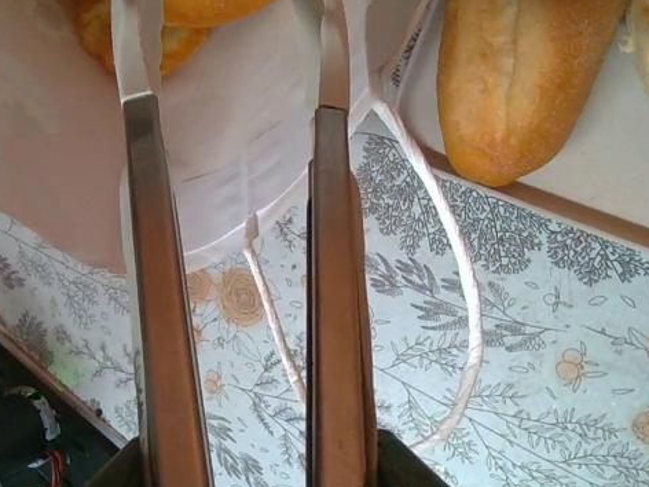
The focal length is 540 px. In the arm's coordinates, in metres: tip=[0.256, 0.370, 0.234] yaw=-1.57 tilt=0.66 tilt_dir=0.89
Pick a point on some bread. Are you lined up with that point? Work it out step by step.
Bread: pixel (532, 15)
Spot straight below the gripper: (260, 458)
Error right in the picture: about 0.030 m
Error up in the picture: about 0.126 m
Picture right, in the arm's axes = (cos(yaw), sin(yaw)) = (cos(-1.57), sin(-1.57)) = (0.001, -1.000)
Picture up, in the arm's axes = (-sin(yaw), cos(yaw)) = (1.000, 0.001)
Move = error right * picture right + error up * picture up = 0.030 * (0.001, -1.000) + 0.126 * (1.000, 0.001) = (0.126, -0.030) m
Target = tip + move = (0.256, 0.370) + (0.126, -0.030) = (0.382, 0.340) m
Length of the move = sqrt(0.126^2 + (-0.030)^2) = 0.130 m
Lined up (within 0.02 m)? 0.130 >= 0.02, so no
